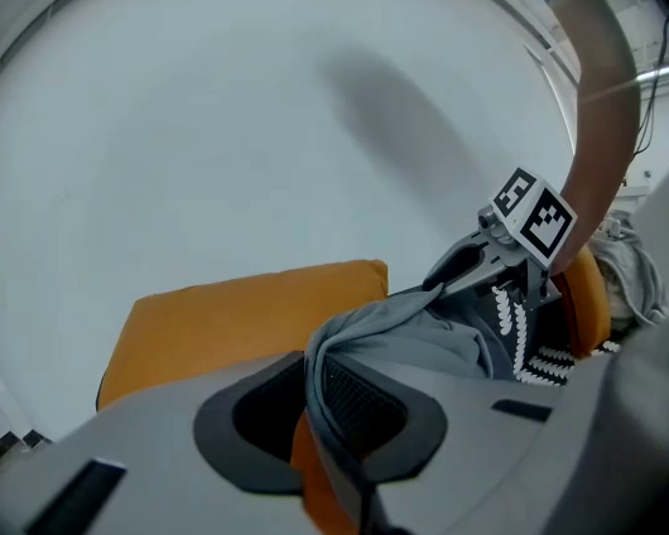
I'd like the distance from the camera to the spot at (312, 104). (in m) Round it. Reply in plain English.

The camera is separated from the spot at (312, 104) by 0.37 metres.

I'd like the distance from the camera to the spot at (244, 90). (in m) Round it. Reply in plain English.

The camera is separated from the spot at (244, 90) by 0.34 metres.

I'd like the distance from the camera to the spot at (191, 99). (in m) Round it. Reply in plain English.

The camera is separated from the spot at (191, 99) by 0.32 metres.

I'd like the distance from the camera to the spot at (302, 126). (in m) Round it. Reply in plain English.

The camera is separated from the spot at (302, 126) by 0.38 metres.

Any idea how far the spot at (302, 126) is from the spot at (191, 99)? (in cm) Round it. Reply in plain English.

The spot at (302, 126) and the spot at (191, 99) sit about 34 centimetres from each other.

